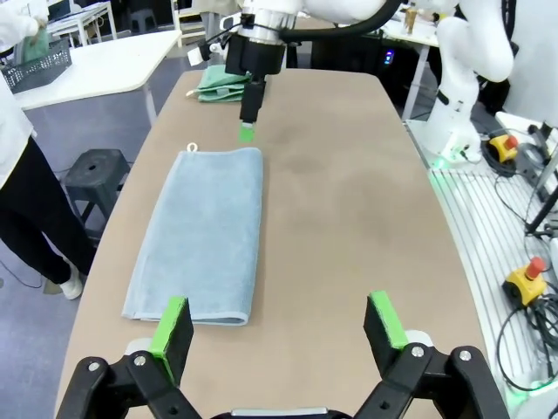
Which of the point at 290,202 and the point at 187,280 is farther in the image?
the point at 290,202

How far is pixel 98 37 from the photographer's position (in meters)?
2.761

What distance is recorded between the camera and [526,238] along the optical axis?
668 mm

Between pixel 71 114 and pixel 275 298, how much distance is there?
9.668ft

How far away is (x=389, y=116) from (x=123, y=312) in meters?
0.711

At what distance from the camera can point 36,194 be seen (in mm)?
772

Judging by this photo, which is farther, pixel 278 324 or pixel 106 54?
pixel 106 54

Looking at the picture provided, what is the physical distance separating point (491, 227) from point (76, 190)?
158.5cm

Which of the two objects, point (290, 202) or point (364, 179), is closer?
point (290, 202)

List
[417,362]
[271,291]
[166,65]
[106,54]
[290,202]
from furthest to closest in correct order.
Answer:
[166,65], [106,54], [290,202], [271,291], [417,362]

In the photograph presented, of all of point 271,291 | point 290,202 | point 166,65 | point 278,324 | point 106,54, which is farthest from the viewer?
point 166,65

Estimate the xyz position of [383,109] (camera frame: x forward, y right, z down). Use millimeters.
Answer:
(754, 273, -274)

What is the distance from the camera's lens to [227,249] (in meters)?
0.468

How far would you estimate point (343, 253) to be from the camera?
0.471 m

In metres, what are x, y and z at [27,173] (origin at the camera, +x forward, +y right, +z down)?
(0.707, -0.723, -0.124)

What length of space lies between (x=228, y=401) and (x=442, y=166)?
2.649 feet

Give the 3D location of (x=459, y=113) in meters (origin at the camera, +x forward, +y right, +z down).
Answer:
(0.732, 0.495, -0.280)

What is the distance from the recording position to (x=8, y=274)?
1355mm

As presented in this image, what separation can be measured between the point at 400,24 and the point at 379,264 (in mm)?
1894

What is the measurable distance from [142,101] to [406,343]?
9.414ft

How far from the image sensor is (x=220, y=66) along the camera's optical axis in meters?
0.835

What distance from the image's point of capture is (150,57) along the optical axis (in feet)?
3.323

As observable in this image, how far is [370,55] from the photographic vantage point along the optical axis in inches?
66.70
